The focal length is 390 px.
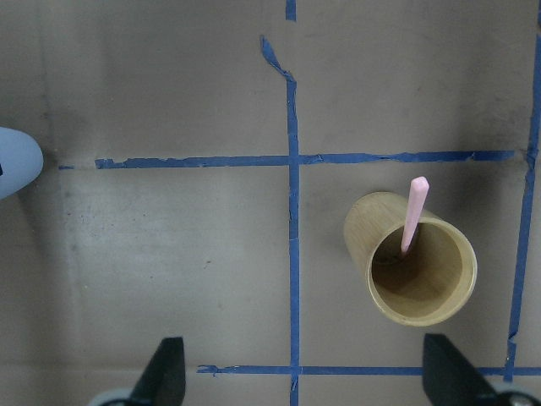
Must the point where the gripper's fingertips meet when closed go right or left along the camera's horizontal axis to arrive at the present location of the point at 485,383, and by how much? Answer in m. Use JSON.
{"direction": "right", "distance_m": 0.050}

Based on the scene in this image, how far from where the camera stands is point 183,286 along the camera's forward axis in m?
0.432

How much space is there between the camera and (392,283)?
358 millimetres

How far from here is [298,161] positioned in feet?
1.309

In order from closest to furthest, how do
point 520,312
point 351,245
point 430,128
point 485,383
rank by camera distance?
point 485,383 → point 351,245 → point 430,128 → point 520,312

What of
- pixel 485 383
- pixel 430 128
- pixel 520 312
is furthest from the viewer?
pixel 520 312

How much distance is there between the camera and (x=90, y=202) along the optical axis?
419 mm

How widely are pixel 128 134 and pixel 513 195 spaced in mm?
398

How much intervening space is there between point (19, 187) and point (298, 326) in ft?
1.020

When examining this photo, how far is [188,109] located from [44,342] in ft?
1.057

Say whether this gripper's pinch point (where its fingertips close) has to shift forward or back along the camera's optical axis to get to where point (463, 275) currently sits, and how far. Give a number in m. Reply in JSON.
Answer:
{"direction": "forward", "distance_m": 0.131}

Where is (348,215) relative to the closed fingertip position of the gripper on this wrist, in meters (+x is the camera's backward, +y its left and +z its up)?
(-0.237, -0.063, 0.045)

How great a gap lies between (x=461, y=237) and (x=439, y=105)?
0.162 m

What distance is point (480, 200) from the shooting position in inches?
15.59

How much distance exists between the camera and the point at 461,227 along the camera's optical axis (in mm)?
402

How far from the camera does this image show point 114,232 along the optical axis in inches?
16.70

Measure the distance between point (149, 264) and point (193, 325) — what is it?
8.5 centimetres

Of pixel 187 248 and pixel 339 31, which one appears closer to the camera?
pixel 339 31

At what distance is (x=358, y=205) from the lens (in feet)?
1.264

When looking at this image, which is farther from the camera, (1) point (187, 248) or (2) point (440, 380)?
(1) point (187, 248)

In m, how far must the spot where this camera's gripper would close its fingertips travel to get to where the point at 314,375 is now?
0.318

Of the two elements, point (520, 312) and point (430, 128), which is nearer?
point (430, 128)

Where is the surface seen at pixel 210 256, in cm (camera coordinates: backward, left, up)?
(-42.3, 7.0, -6.1)

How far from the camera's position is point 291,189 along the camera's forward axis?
405 mm

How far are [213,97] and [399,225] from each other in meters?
0.224

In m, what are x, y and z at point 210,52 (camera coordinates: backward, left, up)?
(-0.383, 0.063, 0.146)

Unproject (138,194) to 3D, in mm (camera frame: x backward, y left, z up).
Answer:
(-415, 146, 7)
